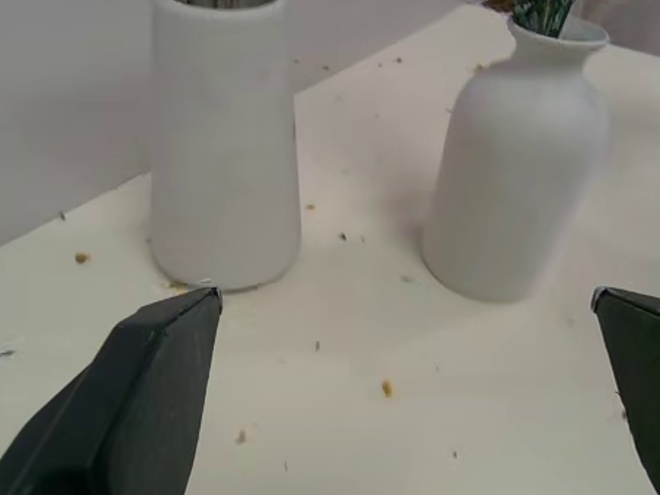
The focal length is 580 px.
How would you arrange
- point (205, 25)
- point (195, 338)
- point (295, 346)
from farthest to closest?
point (295, 346) > point (205, 25) > point (195, 338)

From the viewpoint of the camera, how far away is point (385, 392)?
0.267 metres

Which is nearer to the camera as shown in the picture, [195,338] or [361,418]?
[195,338]

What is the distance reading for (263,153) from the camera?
259mm

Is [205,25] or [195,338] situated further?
[205,25]

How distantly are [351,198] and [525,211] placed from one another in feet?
0.467

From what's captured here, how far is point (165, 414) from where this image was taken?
75 millimetres

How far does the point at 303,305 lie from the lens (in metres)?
0.308

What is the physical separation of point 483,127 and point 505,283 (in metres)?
0.086

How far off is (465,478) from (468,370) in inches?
2.41

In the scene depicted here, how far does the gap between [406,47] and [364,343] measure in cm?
45.1

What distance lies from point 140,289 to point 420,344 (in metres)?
0.149

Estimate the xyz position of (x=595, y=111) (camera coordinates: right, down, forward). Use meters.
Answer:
(0.121, -0.063, 0.259)

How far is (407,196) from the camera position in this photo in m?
0.400

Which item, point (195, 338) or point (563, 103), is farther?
point (563, 103)

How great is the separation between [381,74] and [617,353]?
0.515 m

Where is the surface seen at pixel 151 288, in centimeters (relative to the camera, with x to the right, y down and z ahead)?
(-9.3, 2.2, 30.6)

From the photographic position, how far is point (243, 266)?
29.0 centimetres

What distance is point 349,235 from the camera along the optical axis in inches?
14.20

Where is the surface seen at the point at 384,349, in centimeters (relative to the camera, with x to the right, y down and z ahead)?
(2.8, 5.2, 28.9)

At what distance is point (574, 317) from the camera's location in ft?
1.049

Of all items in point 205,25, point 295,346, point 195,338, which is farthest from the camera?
point 295,346

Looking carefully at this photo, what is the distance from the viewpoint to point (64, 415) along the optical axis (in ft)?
0.211
